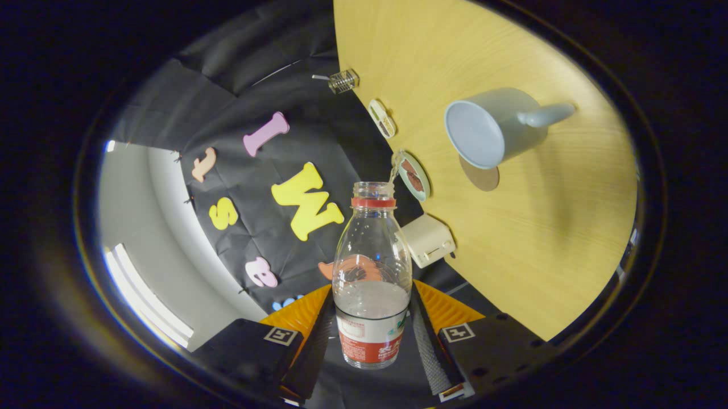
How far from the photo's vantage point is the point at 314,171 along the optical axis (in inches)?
32.81

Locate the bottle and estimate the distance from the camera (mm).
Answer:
[372,272], 101 mm

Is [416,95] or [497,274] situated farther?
[497,274]

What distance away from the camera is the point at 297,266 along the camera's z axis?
0.869 m

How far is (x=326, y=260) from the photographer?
34.38 inches

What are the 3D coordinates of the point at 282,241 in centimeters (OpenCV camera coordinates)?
(-45.0, 20.6, 85.9)

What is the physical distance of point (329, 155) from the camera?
832mm

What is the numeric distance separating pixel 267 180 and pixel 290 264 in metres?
0.516

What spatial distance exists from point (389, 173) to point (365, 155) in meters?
0.153

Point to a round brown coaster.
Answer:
(481, 175)

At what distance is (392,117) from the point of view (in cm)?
51.5

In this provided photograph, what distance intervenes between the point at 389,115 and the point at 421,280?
0.922 metres

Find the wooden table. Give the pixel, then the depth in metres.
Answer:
(511, 239), 0.289 metres

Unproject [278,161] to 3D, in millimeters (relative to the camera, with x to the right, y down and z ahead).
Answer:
(-460, -267, 819)

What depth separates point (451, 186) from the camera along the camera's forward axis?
450 mm

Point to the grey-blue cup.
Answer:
(495,128)

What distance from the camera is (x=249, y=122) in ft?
2.528

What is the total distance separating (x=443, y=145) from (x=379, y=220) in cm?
35.5

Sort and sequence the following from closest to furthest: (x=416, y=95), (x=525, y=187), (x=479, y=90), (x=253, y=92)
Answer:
(x=479, y=90)
(x=525, y=187)
(x=416, y=95)
(x=253, y=92)

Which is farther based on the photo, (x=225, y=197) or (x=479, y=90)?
(x=225, y=197)

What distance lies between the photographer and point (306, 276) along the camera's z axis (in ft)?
2.869
